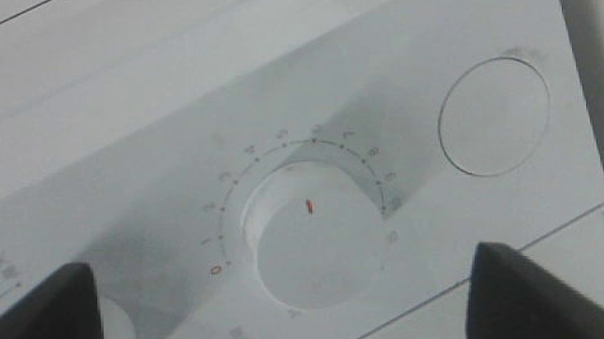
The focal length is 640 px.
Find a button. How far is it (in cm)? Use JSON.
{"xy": [493, 118], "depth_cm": 18.3}
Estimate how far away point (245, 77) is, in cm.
16.3
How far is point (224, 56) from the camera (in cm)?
17.9
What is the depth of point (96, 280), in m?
0.167
